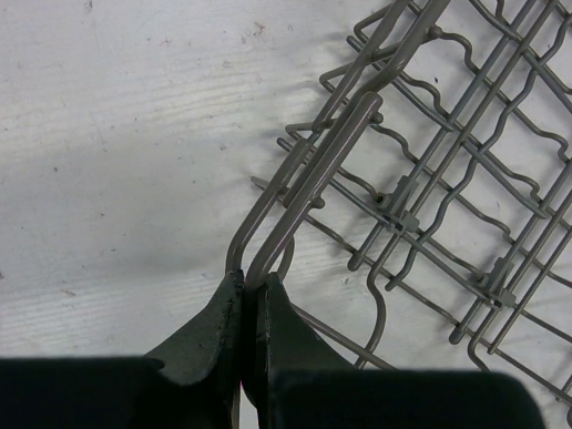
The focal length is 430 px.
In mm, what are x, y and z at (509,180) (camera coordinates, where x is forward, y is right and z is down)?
(250, 128, -20)

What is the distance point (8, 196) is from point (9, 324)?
0.059 m

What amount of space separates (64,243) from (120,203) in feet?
0.102

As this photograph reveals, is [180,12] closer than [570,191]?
Yes

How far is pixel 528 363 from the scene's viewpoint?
27.6 centimetres

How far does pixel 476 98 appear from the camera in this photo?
9.28 inches

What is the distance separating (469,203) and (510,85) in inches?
2.65

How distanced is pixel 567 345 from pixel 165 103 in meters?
0.288

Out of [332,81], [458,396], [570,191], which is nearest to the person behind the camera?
[458,396]

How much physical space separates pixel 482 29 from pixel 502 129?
0.053m

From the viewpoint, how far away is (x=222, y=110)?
0.205m

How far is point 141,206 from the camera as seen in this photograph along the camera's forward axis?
0.661 ft

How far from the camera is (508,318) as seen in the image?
0.870ft

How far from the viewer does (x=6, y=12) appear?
0.177 m

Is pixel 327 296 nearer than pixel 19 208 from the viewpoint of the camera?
No

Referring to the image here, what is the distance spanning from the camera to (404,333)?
248 millimetres

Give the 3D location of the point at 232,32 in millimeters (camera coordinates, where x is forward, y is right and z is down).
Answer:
(201, -25, -84)

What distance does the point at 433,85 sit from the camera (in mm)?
228

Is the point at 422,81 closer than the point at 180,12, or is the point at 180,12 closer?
the point at 180,12

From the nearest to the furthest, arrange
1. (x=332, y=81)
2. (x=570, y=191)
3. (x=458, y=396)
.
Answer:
(x=458, y=396)
(x=332, y=81)
(x=570, y=191)

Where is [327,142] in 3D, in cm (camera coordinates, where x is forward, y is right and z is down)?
(13.0, 1.2, -2.1)

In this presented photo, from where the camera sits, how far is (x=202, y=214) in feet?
0.687

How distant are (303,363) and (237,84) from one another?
15.9 cm
